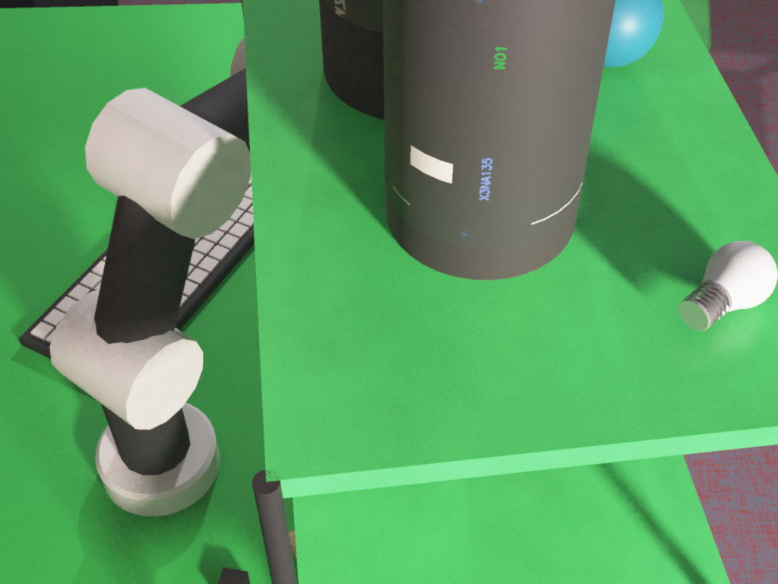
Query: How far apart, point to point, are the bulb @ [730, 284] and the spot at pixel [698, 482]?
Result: 1.601m
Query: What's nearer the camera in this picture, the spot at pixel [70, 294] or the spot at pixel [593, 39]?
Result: The spot at pixel [593, 39]
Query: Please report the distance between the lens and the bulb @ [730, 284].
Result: 0.322m
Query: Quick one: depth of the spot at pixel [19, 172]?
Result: 1.207m
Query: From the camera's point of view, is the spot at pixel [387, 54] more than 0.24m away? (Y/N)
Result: Y
